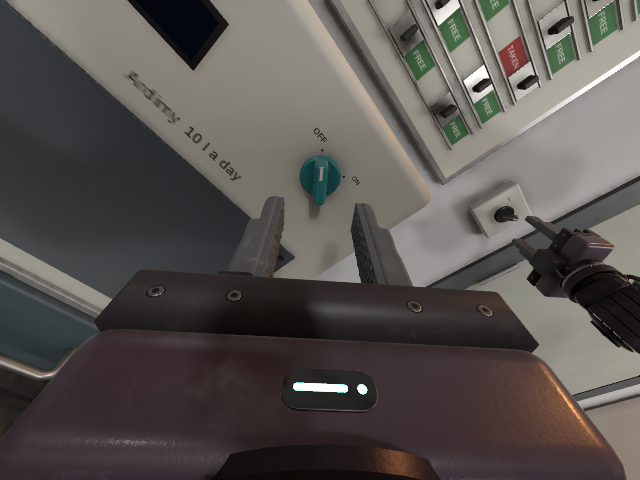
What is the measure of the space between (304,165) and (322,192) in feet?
0.092

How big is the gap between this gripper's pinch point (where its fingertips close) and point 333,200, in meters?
0.070

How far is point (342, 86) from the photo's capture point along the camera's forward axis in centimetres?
18.1

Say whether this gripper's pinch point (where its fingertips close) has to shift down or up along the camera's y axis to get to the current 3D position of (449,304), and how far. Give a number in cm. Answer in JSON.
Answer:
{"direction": "down", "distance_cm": 3.5}

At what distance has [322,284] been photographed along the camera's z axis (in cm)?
7.7

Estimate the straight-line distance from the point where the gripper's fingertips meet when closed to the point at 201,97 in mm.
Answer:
122

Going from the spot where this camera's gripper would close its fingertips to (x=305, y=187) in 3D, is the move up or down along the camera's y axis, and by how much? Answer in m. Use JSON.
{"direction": "up", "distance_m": 0.027}

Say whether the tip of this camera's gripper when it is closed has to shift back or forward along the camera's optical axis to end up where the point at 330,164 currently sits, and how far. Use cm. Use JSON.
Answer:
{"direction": "forward", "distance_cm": 3.9}

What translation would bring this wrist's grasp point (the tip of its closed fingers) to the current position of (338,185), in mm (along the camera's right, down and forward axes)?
(16, -29, 51)

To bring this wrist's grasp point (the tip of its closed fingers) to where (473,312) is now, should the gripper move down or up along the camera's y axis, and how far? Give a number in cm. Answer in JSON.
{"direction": "down", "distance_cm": 3.7}

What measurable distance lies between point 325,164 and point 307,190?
0.033 m

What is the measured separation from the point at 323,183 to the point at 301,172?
0.084 feet

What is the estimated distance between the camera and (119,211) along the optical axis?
0.232 meters

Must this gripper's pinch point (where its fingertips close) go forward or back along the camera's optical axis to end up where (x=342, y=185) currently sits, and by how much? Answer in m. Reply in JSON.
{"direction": "forward", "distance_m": 0.059}

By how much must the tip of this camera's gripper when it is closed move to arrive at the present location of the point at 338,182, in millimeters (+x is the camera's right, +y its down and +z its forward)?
(16, -31, 48)

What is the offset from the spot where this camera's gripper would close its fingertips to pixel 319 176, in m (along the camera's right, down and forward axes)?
(0.000, -0.030, 0.026)

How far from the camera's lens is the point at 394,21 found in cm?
39.8

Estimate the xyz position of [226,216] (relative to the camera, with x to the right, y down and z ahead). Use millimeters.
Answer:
(-85, -21, 235)

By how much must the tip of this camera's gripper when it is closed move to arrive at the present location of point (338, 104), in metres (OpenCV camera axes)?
(0.014, -0.082, 0.024)

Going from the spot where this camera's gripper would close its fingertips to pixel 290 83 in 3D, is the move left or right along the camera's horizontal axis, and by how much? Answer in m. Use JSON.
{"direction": "left", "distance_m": 0.020}
